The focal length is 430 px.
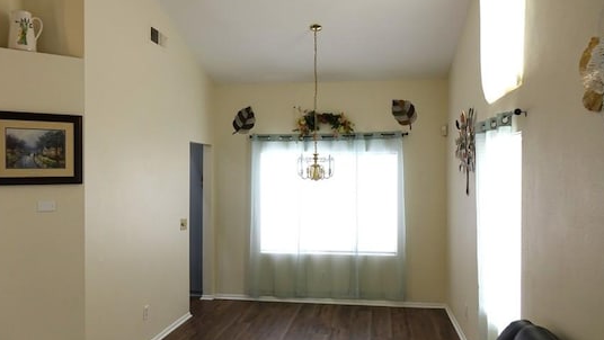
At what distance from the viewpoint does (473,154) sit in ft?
12.1

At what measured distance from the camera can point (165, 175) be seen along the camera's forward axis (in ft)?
14.8

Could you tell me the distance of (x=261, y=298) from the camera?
5793 mm

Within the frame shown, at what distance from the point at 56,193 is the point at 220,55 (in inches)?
107

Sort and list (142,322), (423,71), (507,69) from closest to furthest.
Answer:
(507,69), (142,322), (423,71)

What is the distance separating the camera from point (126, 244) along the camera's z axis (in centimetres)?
376

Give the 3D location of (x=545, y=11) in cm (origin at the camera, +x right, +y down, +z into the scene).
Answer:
(121, -78, 215)

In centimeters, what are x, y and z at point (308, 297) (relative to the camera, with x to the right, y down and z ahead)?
(8, 171, 573)

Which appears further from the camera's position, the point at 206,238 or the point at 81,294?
the point at 206,238

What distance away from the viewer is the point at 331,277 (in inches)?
223

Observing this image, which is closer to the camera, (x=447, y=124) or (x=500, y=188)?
(x=500, y=188)

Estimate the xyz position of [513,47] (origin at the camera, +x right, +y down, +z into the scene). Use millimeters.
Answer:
(1296, -750, 2666)

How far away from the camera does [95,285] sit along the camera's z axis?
3336 mm

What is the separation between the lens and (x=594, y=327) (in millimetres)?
1641

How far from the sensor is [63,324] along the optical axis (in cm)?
313

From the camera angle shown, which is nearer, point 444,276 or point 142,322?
point 142,322

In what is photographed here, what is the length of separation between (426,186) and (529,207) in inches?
123

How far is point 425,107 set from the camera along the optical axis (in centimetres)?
551

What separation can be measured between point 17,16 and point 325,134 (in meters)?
3.56

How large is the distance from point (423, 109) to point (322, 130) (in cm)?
130

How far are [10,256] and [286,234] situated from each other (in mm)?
3340

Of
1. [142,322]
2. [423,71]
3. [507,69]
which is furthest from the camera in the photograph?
[423,71]

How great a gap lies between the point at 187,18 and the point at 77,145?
2.00 m
